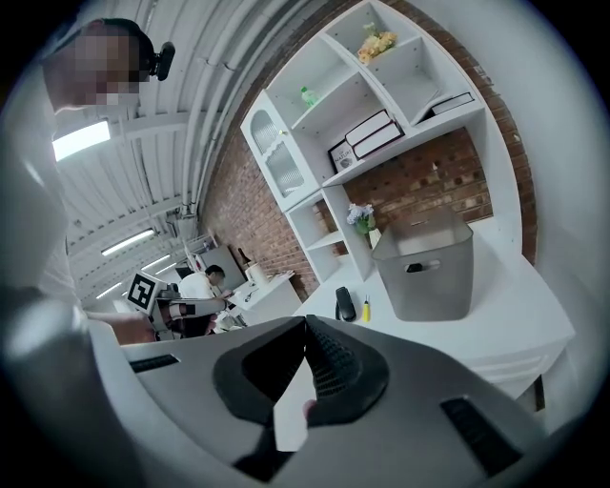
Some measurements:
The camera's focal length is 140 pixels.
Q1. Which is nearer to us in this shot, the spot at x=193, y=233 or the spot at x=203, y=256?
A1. spot at x=203, y=256

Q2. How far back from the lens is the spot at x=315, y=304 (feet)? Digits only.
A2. 2.4

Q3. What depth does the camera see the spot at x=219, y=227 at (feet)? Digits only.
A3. 8.2

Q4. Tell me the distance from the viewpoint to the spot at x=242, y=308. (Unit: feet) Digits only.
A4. 3.9

